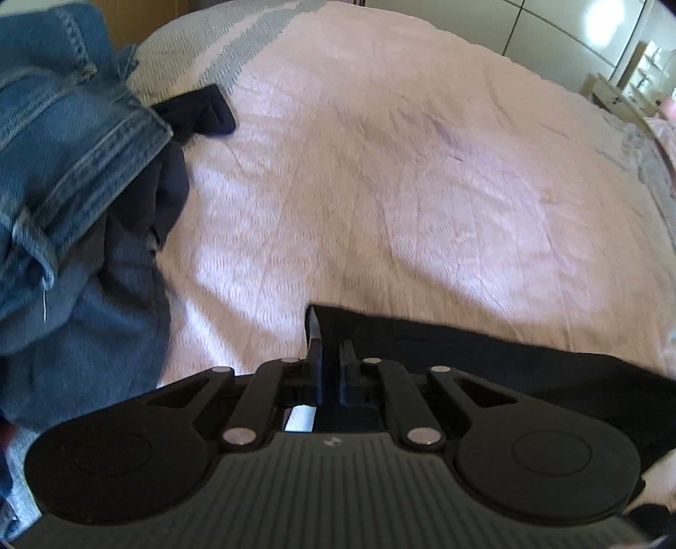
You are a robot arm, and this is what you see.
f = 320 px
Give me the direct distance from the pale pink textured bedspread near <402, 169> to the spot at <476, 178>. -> 10.1 cm
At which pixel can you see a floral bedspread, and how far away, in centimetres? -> not in this picture
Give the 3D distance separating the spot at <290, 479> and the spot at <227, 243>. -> 23.5 cm
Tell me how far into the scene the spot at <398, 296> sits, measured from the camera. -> 26.1 cm
